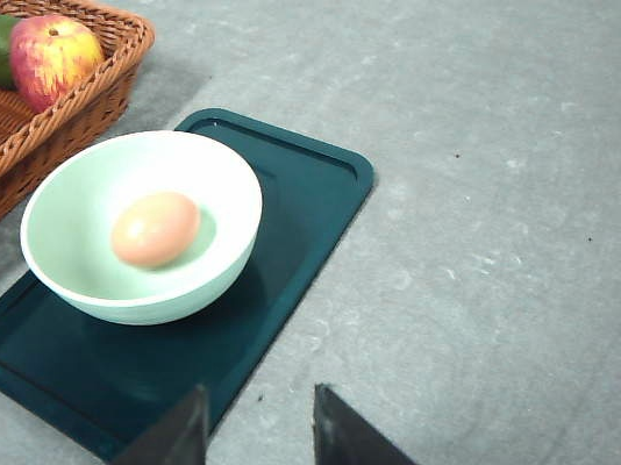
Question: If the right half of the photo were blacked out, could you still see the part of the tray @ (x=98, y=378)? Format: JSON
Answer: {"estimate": "yes"}

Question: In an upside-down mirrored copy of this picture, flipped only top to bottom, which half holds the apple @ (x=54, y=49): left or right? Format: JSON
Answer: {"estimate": "left"}

